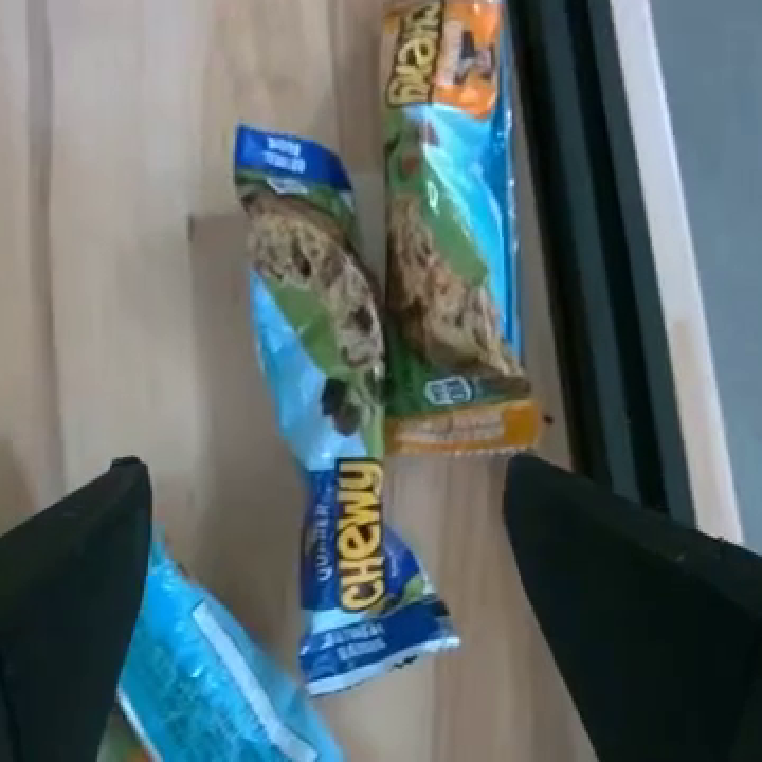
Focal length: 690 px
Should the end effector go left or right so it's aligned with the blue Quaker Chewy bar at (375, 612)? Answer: right
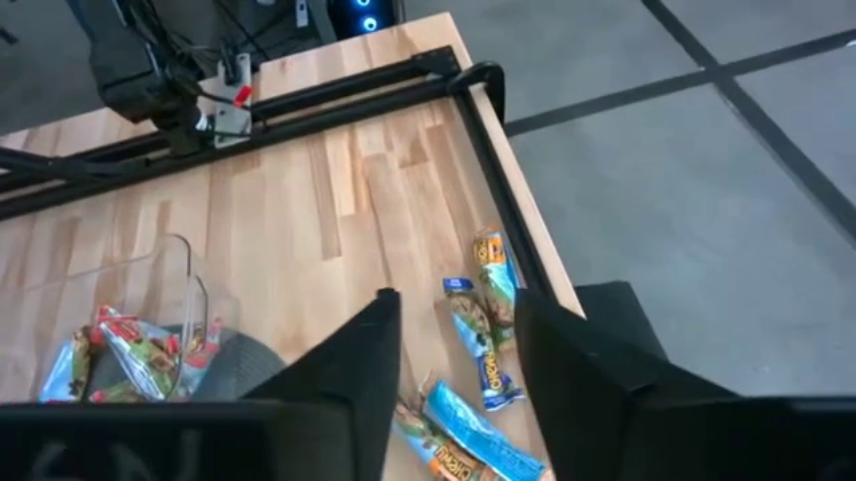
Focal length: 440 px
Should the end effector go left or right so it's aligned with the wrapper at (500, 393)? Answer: right
